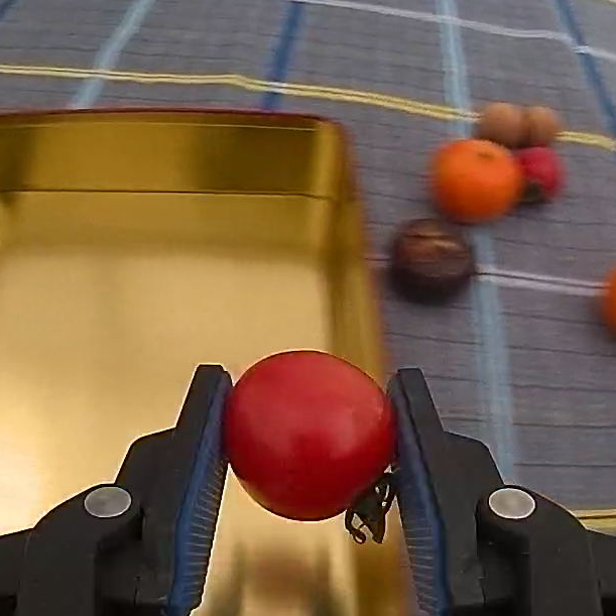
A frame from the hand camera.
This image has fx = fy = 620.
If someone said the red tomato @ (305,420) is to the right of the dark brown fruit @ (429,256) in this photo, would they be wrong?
yes

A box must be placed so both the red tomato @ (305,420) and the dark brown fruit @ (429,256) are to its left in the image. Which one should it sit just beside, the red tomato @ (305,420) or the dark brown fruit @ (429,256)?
the dark brown fruit

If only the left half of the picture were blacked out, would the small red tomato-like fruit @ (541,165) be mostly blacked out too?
no

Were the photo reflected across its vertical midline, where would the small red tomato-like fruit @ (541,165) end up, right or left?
left

